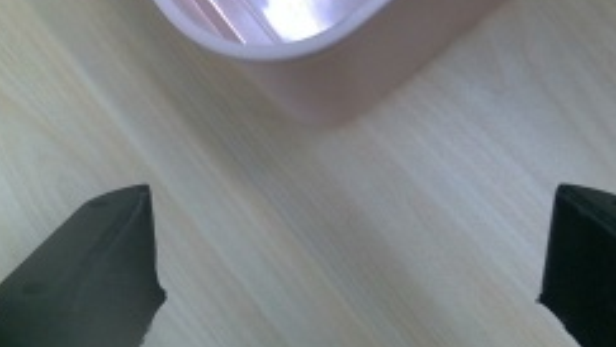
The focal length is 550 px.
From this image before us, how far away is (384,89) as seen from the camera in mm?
216

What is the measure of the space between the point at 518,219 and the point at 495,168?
0.071ft

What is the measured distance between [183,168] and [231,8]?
0.071 meters

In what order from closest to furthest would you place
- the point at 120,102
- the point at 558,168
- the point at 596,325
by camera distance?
the point at 596,325 → the point at 558,168 → the point at 120,102

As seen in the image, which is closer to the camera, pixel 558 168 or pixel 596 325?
pixel 596 325

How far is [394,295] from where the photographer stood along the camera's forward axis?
221mm

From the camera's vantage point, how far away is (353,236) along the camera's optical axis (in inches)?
8.83

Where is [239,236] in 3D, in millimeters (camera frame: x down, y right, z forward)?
(27, -29, 230)

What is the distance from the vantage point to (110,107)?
24.0 centimetres

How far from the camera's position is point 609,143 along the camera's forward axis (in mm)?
214

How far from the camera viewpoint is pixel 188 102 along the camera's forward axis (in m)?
0.236

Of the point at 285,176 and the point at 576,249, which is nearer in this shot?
the point at 576,249

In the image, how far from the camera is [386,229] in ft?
0.731

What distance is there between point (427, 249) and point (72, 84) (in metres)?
0.169

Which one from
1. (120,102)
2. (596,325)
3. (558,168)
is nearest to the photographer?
(596,325)

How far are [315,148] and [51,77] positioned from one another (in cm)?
12.3

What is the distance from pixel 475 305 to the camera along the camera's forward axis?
0.217 metres

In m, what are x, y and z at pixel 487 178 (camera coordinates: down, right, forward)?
(0.002, 0.071, 0.219)

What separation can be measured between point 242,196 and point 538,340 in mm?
131

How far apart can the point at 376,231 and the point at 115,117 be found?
0.403 feet

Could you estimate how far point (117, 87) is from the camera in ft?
0.788

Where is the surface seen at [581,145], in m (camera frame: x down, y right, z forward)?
(-0.011, 0.106, 0.215)

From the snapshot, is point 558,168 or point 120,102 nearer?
point 558,168
